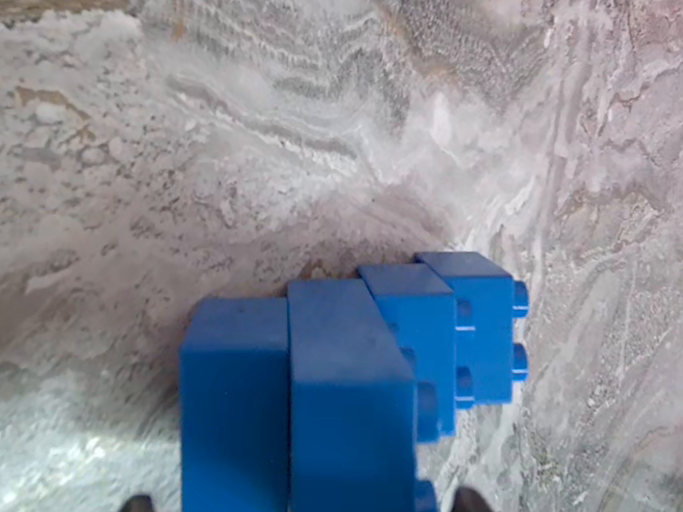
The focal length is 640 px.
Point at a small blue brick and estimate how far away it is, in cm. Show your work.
Pixel: (365, 511)
Edges: (292, 437), (414, 435)
Span in the image = √((414 − 292)² + (437 − 435)²) = 122 px
Real span ≈ 1.9 cm
Distance = focal length × real span ÷ span in the image = 640 × 1.9 ÷ 122 = 10.0 cm
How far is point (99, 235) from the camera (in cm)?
12.6
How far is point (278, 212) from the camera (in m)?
0.157
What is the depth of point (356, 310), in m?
0.134
